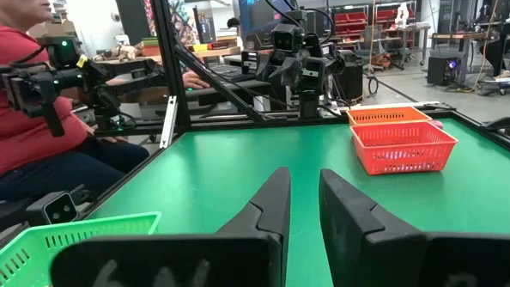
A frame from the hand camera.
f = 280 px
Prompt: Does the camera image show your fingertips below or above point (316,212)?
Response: The fingertips appear above point (316,212) in the camera image.

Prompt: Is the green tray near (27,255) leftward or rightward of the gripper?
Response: The answer is left.

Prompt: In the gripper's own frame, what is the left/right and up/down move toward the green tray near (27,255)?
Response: It's 29.0cm left and 18.0cm down in the gripper's frame.

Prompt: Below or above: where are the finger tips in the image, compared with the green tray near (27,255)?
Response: The finger tips appear above the green tray near (27,255) in the image.

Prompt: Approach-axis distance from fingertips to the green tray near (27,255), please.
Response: 14.4cm ahead.

